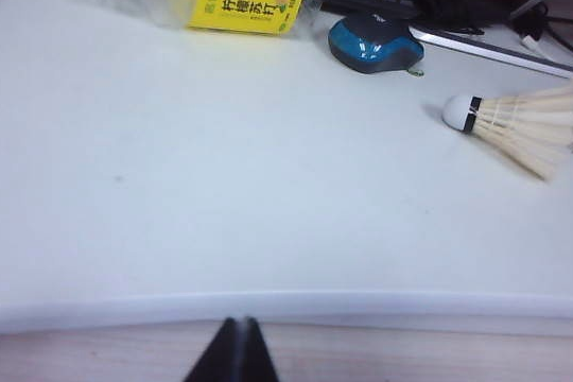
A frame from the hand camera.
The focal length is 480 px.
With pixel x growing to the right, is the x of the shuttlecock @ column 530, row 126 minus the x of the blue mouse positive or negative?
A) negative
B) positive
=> B) positive
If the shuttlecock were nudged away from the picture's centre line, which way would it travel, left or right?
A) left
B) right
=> B) right
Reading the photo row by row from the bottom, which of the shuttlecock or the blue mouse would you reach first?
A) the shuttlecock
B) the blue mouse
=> A) the shuttlecock
